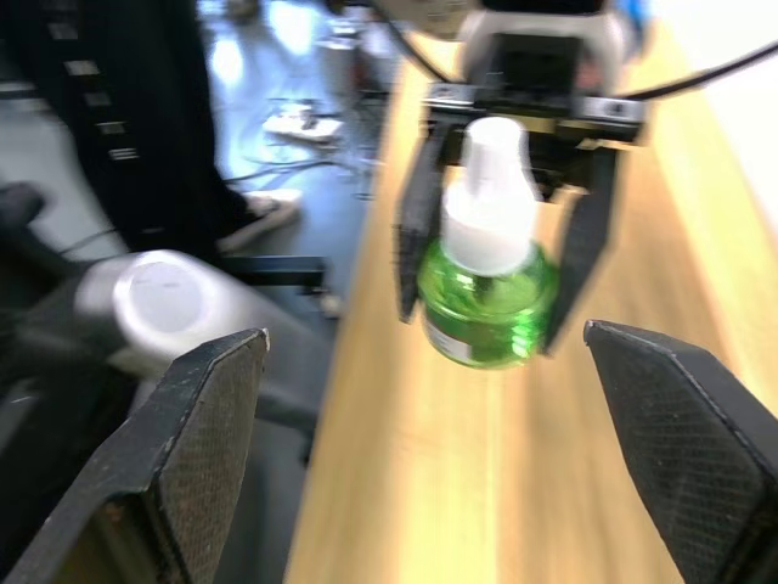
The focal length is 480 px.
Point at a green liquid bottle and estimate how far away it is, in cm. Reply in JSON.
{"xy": [488, 280], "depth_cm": 13.4}
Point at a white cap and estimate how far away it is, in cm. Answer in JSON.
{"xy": [490, 206], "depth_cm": 11.8}
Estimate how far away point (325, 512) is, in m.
0.237
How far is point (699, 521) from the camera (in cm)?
6.6
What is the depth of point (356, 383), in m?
0.278
